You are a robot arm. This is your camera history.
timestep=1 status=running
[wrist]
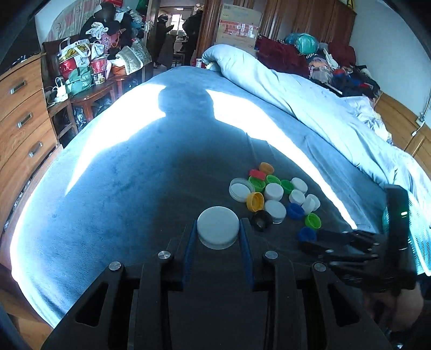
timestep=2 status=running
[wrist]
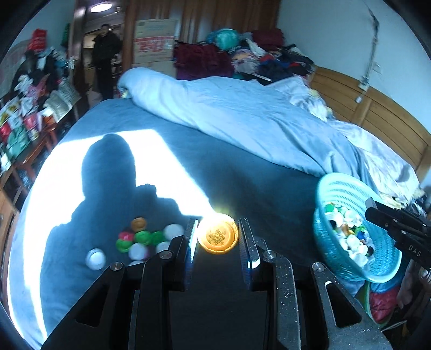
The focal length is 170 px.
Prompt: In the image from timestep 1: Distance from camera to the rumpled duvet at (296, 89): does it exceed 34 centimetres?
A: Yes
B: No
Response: A

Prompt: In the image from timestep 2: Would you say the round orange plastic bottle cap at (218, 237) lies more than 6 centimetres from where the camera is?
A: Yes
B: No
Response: A

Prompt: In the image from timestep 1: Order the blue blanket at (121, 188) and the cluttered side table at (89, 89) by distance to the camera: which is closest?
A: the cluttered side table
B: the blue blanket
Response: B

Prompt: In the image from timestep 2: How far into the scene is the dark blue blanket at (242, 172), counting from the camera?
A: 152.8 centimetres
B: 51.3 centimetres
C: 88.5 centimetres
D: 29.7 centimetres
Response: B

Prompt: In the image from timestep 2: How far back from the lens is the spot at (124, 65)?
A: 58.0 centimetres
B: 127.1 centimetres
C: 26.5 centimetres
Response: B

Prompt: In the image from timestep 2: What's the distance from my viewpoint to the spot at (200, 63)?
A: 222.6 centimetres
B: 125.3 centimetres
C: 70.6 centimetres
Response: B

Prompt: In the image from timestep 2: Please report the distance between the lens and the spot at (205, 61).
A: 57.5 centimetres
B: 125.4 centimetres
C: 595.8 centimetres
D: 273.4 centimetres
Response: B

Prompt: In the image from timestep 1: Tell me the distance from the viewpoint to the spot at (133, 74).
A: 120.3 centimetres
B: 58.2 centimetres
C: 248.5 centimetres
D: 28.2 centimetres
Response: A

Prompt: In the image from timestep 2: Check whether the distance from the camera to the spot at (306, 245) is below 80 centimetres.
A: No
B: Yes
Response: B

